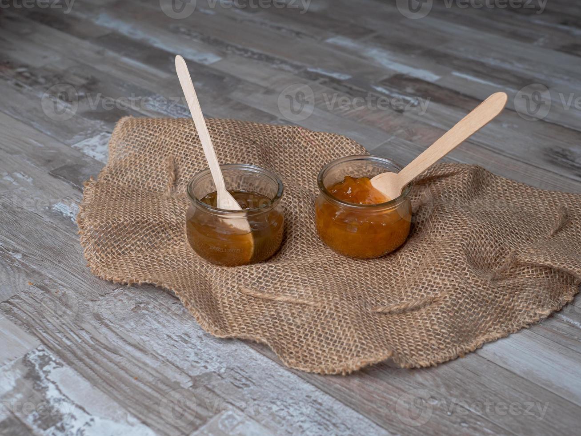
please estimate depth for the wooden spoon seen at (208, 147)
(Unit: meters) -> Around 0.733 m.
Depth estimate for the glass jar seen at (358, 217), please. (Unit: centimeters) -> Around 71.9 cm.
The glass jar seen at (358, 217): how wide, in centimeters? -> Around 7.6 cm.
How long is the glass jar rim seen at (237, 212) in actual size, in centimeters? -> Around 7.2 cm.
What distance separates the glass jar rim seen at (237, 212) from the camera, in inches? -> Around 27.6 in.
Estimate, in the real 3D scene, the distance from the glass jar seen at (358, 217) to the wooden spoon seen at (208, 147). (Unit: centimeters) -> Around 12.3 cm.
